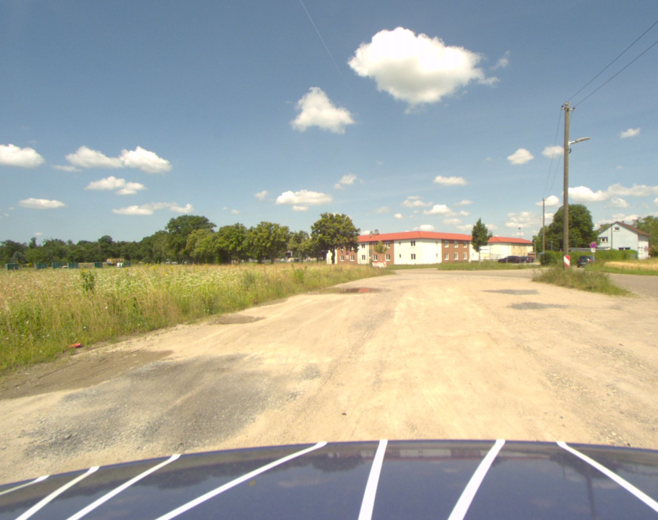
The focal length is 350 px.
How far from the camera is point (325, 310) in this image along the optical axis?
37.2 ft

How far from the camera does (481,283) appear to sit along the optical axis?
18.4m

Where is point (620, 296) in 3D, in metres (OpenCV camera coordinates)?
(9.78, 1.21, 10.15)

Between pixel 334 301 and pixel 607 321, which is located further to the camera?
pixel 334 301

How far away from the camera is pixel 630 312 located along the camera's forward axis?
7.91 meters

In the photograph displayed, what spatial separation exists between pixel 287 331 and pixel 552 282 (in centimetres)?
1252

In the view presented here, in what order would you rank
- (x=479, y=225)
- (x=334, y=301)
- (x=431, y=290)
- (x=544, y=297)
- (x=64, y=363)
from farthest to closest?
(x=479, y=225) > (x=431, y=290) > (x=334, y=301) > (x=544, y=297) > (x=64, y=363)

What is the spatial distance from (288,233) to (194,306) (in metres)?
70.5

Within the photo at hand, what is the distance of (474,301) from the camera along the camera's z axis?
1106 centimetres

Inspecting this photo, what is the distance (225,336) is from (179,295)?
4.06 metres

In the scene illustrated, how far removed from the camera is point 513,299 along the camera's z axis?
1111cm

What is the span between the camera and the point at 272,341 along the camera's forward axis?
7398 mm

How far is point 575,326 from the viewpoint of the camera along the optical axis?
6.75 m

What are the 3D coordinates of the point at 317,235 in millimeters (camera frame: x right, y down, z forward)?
(-1484, -4325, 63290)

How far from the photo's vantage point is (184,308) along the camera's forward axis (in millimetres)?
10196

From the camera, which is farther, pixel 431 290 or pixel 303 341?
pixel 431 290

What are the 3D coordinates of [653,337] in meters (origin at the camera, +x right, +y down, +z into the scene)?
(6.12, 1.45, 5.59)

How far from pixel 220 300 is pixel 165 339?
13.0 feet

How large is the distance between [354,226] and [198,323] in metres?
49.9

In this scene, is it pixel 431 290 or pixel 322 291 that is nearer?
pixel 431 290

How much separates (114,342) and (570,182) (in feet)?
58.1

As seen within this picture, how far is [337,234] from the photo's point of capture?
62047 millimetres

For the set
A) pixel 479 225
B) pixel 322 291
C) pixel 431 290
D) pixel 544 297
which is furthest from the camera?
pixel 479 225
